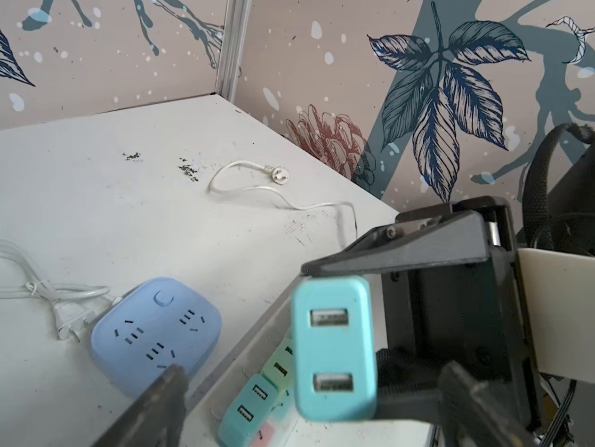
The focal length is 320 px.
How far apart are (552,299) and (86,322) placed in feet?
1.26

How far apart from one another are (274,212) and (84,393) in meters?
0.33

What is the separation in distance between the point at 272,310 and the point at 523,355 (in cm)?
31.0

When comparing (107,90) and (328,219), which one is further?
(107,90)

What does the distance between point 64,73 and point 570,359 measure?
0.73 metres

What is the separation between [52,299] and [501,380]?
0.40 m

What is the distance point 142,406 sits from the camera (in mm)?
80

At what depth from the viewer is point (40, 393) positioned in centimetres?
29.1

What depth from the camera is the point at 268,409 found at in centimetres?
26.1

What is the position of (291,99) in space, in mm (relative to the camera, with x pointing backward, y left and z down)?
(-779, 14, -293)

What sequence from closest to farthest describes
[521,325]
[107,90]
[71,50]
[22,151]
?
[521,325]
[22,151]
[71,50]
[107,90]

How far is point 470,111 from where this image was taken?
57.2 cm

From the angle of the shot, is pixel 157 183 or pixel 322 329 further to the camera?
pixel 157 183

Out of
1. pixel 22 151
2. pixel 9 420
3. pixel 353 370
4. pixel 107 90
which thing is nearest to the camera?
pixel 353 370

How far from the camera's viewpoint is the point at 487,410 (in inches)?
2.94

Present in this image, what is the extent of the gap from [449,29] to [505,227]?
1.752ft

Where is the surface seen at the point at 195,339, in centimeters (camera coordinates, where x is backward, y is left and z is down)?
(-32.9, 10.0, 10.5)

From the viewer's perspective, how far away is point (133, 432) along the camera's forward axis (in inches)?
2.89

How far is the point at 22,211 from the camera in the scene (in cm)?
40.8

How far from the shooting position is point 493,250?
0.14 metres

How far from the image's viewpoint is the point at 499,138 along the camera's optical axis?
568 mm

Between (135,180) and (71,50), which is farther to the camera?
(71,50)

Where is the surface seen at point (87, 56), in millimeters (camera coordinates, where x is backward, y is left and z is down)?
(-570, 378, -284)
